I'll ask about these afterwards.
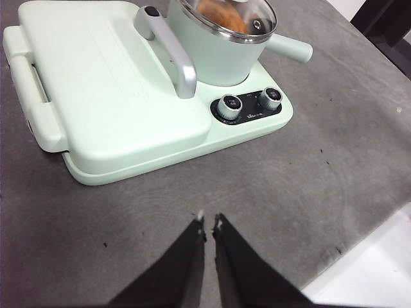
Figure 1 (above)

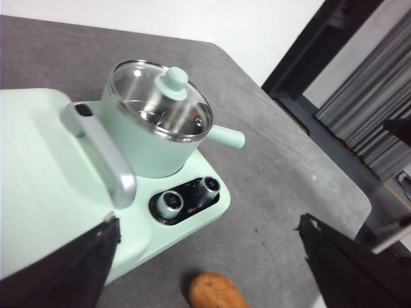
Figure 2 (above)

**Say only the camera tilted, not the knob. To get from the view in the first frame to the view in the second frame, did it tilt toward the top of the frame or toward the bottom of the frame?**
Toward the top of the frame

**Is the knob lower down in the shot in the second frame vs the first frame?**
Yes

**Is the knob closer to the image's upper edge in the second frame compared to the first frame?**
No

